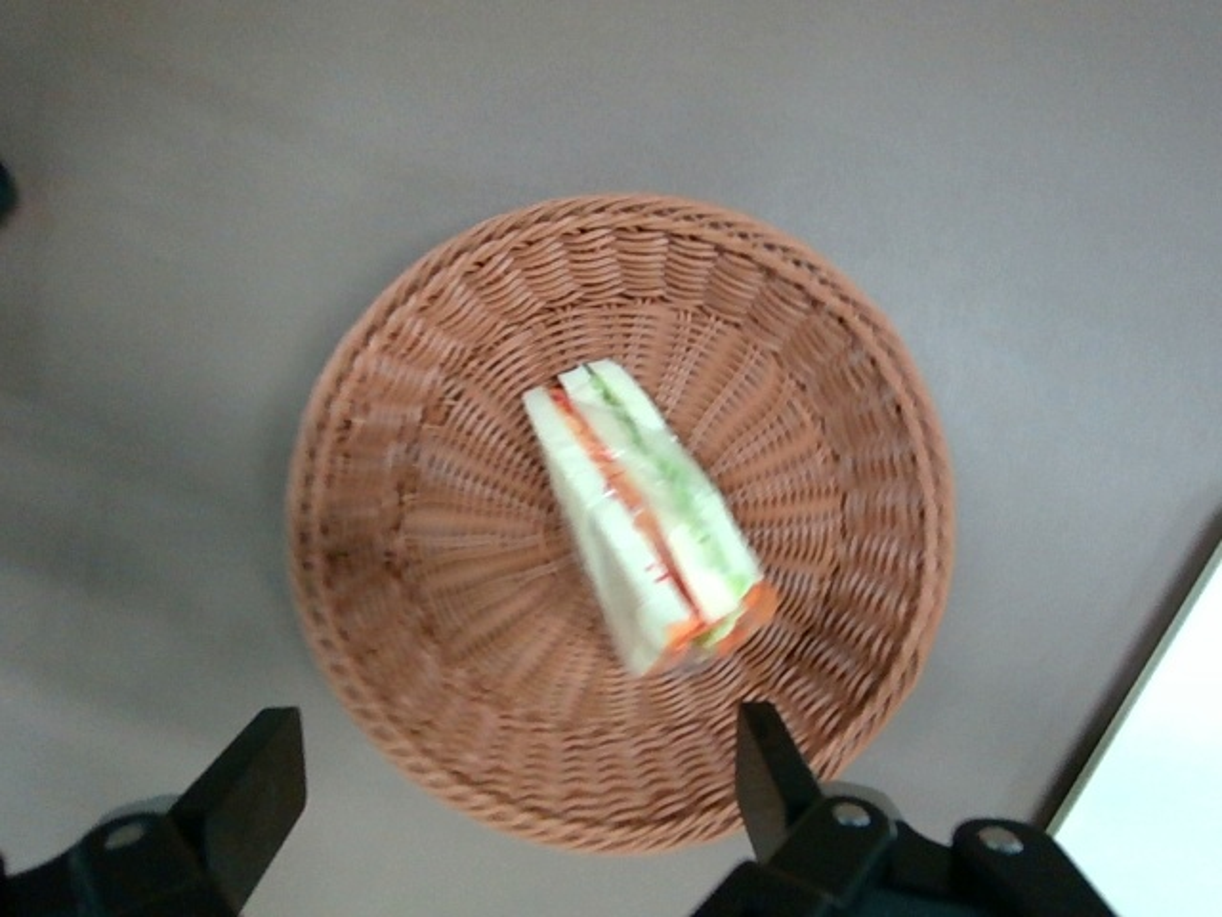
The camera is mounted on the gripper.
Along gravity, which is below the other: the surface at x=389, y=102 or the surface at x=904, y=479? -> The surface at x=389, y=102
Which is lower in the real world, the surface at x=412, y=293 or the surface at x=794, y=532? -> The surface at x=794, y=532
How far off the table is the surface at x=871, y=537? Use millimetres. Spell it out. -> Twenty-seven millimetres
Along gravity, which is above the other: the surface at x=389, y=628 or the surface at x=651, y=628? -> The surface at x=651, y=628
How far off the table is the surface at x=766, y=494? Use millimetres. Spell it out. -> Fifteen millimetres
